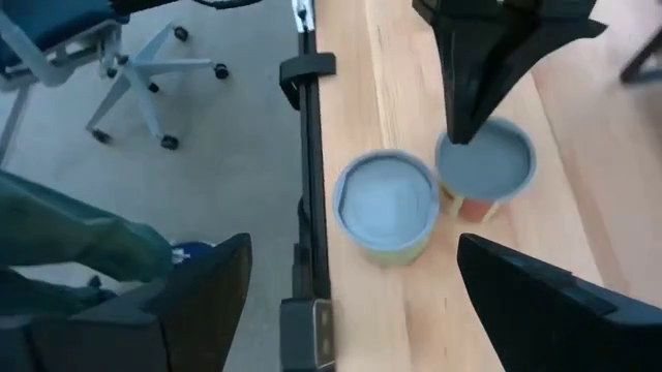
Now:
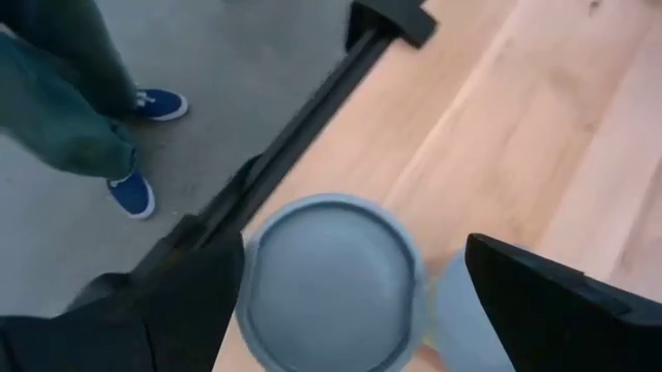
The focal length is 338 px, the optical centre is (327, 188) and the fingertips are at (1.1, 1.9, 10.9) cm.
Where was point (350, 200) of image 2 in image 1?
[364, 155]
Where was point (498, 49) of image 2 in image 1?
[375, 36]
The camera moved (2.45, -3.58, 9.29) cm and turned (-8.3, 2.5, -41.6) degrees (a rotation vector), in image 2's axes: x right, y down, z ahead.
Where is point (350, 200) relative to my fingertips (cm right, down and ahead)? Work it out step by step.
Same point in image 1: (364, 155)
Lens distortion: small
Corrected for the turn = (364, 155) rotated by (8.3, -2.5, 41.6) degrees = (381, 138)
Parallax in y = 138 − 200 = -62 px
Pixels from centre = 138 − 188 = -50 px
Depth = (focal length × move down − pixels from centre × move ahead) / parallax = (338 × (-3.58) − (-50) × 9.29) / (-62) = (-1210.04 − (-464.5)) / (-62) = -745.54 / (-62) = 12.0 cm
Right of the camera = (x − centre x) × depth / focal length = (350 − 327) × 12.0 / 338 = 0.8 cm
Down from the camera = (y − centre y) × depth / focal length = (200 − 188) × 12.0 / 338 = 0.4 cm
From the fingertips = (right, down, depth) − fingertips = (0.8, 0.4, 12.0) − (1.1, 1.9, 10.9) = (-0.3, -1.5, 1.1) cm
If I closed now, would that point be between the fingertips? no
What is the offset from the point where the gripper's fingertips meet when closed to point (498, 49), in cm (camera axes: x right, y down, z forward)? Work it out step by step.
Same point in image 1: (375, 36)
Lens distortion: small
Corrected for the turn = (375, 36) rotated by (8.3, -2.5, 41.6) degrees = (475, 51)
Parallax in x = 475 − 498 = -23 px
Pixels from centre = 475 − 327 = 148 px
Depth = (focal length × move right − pixels from centre × move ahead) / parallax = (338 × 2.45 − 148 × 9.29) / (-23) = (828.1 − 1374.92) / (-23) = -546.82 / (-23) = 23.8 cm
Right of the camera ≈ 12.2 cm
Down from the camera ≈ -10.0 cm
From the fingertips = (right, down, depth) − fingertips = (12.2, -10.0, 23.8) − (1.1, 1.9, 10.9) = (11.1, -11.9, 12.9) cm
If I closed now, would that point be between the fingertips? no
